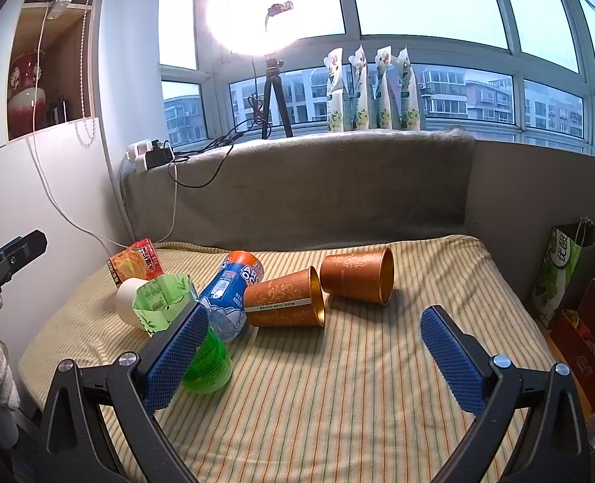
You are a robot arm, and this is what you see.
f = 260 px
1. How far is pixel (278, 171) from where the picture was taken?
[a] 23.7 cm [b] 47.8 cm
[b] 47.8 cm
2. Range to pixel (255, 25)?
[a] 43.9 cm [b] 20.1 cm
[a] 43.9 cm
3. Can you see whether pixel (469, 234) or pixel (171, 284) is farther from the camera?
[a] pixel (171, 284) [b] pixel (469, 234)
[b] pixel (469, 234)
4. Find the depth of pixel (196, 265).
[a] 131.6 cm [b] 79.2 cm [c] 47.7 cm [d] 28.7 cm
[c] 47.7 cm
